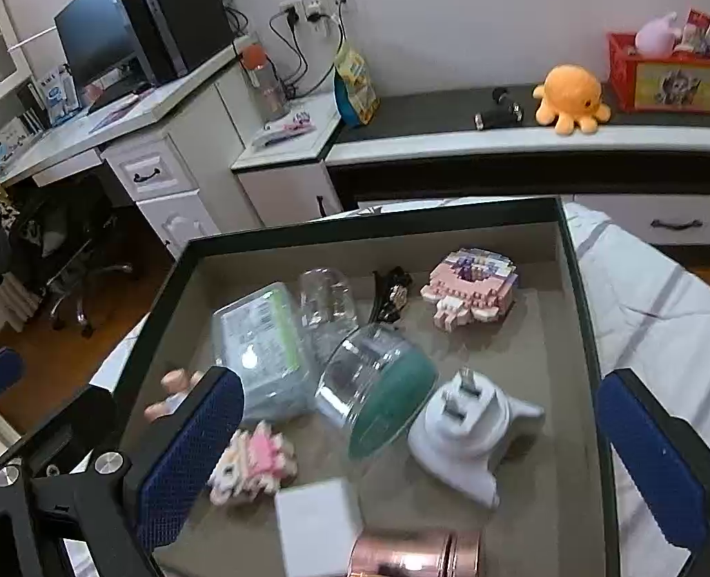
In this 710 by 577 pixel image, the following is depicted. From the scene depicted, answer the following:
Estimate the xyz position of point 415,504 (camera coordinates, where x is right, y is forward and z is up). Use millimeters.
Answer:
(27, 197, -112)

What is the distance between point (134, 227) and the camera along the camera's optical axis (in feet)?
6.919

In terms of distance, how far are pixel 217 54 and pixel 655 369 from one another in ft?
4.337

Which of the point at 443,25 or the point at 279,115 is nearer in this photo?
the point at 443,25

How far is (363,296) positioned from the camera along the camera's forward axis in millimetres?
301

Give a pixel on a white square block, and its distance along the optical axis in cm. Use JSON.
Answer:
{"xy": [316, 535], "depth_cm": 18.0}

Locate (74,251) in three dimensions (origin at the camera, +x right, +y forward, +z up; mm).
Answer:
(-1195, 1514, 124)

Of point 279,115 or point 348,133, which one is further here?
point 279,115

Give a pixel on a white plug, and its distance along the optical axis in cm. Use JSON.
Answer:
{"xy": [471, 432], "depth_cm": 16.5}

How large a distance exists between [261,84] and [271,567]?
51.71 inches

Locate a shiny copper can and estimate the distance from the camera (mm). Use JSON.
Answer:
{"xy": [416, 566], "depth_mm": 140}

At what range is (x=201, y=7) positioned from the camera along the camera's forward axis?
3.306 ft

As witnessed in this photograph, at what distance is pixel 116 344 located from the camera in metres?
1.525

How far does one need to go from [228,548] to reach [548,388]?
206 mm

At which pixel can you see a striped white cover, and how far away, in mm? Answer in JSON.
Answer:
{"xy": [688, 325], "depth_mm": 199}

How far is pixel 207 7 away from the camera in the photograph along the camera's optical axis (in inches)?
40.46

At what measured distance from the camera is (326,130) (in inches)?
44.81

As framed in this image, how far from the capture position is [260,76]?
1196mm

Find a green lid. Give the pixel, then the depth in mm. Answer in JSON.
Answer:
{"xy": [381, 380], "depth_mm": 198}

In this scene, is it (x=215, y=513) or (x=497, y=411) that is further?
(x=215, y=513)

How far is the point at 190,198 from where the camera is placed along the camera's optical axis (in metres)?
1.101

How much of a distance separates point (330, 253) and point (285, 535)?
188mm
